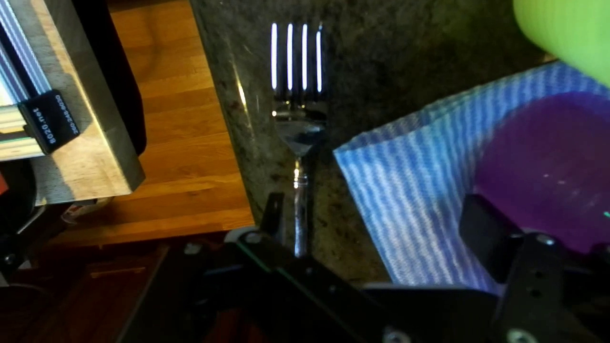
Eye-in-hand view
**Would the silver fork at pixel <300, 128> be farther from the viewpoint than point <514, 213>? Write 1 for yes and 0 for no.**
1

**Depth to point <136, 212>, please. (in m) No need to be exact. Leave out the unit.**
1.40

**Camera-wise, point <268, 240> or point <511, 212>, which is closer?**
point <268, 240>

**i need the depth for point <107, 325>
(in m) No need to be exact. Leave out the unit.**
1.08

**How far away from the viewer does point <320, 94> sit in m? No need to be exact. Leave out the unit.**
0.17

